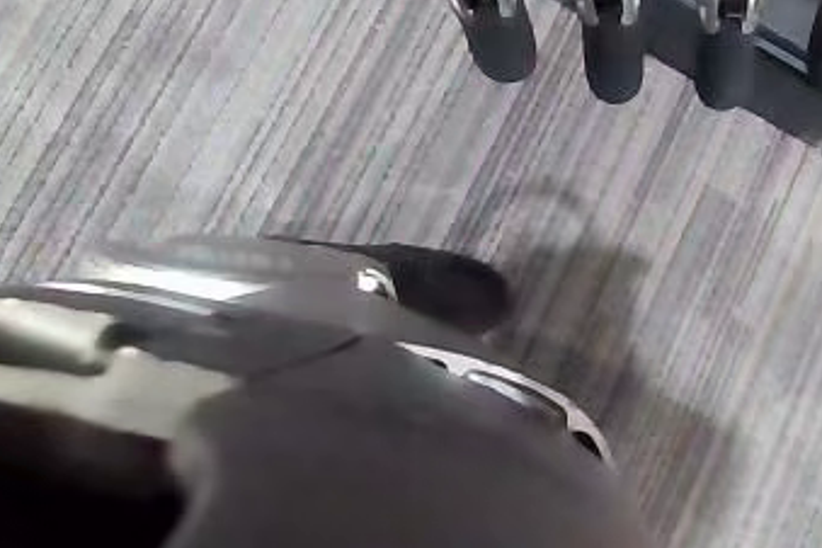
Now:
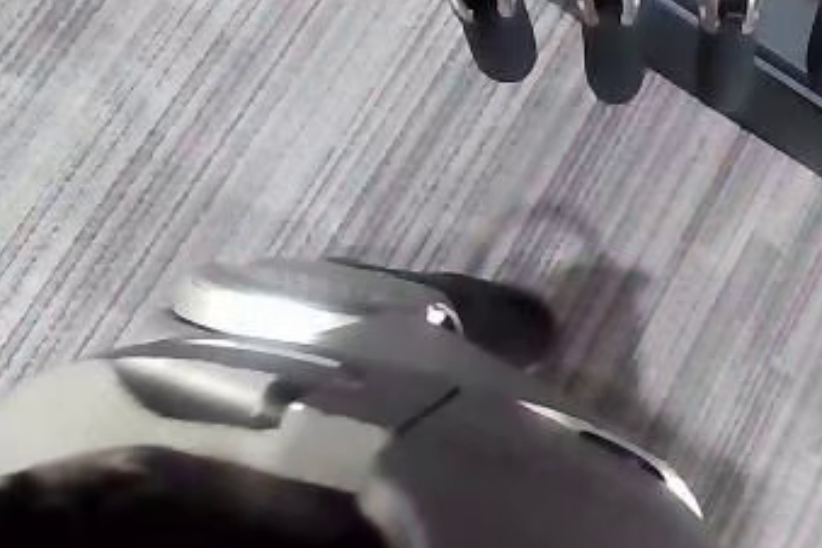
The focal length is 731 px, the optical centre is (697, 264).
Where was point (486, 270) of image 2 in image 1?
[433, 239]
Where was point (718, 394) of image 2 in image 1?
[681, 348]
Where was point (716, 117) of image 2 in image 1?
[660, 68]
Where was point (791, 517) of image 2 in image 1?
[761, 466]
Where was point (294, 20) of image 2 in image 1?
out of view
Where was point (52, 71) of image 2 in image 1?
out of view
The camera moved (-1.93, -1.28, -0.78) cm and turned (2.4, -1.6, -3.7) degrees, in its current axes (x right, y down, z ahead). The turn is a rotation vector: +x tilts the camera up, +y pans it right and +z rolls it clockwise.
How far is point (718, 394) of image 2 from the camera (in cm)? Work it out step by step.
Same point in image 1: (681, 348)
Lens distortion: small
Without the rotation = (681, 348) rotated by (-2.4, 1.6, 3.7) degrees = (695, 379)
Shift in x = 695 - 718 = -23 px
Pixels from centre = 695 - 697 = -2 px
Depth = (focal length * move right - pixels from centre * move ahead) / shift = (731 * (-1.93) - (-2) * (-0.78)) / (-23) = (-1410.83 - 1.56) / (-23) = -1412.39 / (-23) = 61.4 cm
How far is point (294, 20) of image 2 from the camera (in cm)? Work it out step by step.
Same point in image 1: out of view, so can't triangulate
Depth ≈ 54.8 cm
